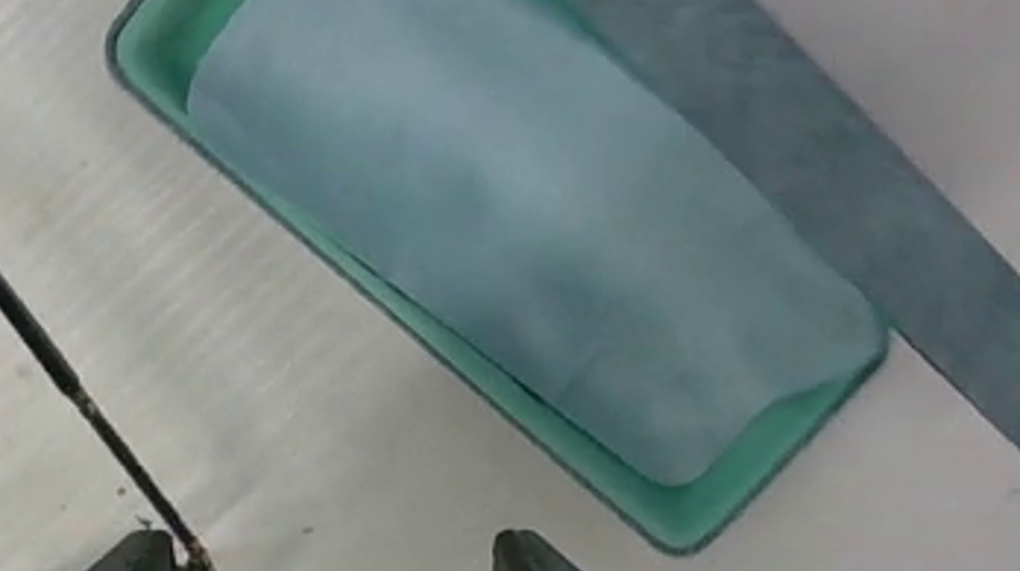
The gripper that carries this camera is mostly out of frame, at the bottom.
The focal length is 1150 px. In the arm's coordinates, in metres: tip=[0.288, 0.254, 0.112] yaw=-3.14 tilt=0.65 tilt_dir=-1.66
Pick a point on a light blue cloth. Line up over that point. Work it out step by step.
Light blue cloth: pixel (397, 83)
Going straight down, the gripper lands at: (305, 386)
Error right in the image: about 0.018 m
Error up in the image: about 0.062 m
Image right, in the arm's axes = (cos(yaw), sin(yaw)) = (cos(-3.14), sin(-3.14)) = (-1.000, -0.002)
Image up, in the arm's axes = (-sin(yaw), cos(yaw)) = (0.002, -1.000)
Move = error right * image right + error up * image up = 0.018 * (-1.000, -0.002) + 0.062 * (0.002, -1.000) = (-0.018, -0.062) m
Target = tip + move = (0.288, 0.254) + (-0.018, -0.062) = (0.270, 0.192) m
Length of the move = sqrt((-0.018)^2 + (-0.062)^2) = 0.065 m
Lined up before moving (within 0.02 m)? 0.065 >= 0.02, so no
